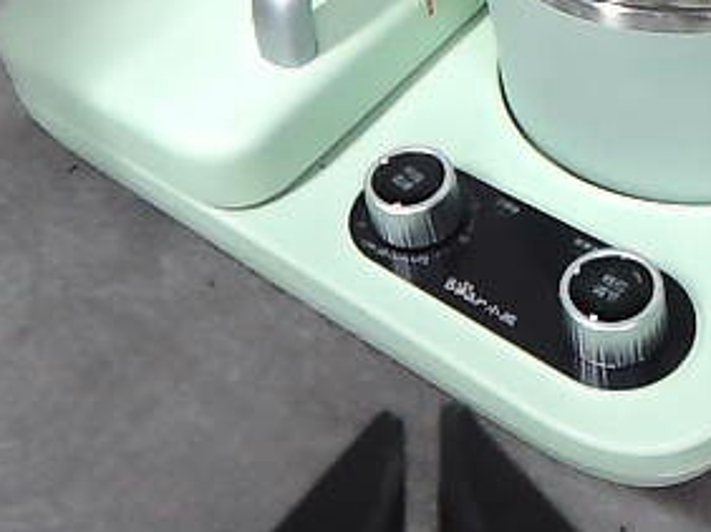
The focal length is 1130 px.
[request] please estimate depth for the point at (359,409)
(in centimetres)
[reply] 43.1 cm, roughly.
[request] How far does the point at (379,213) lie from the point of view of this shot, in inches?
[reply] Somewhere near 15.4 in.
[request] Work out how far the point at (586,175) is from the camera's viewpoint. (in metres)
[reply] The point at (586,175) sits about 0.403 m away.
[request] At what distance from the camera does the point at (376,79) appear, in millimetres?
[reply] Looks like 441 mm.
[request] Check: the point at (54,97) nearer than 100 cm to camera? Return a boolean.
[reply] True
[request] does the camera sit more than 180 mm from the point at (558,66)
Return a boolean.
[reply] True
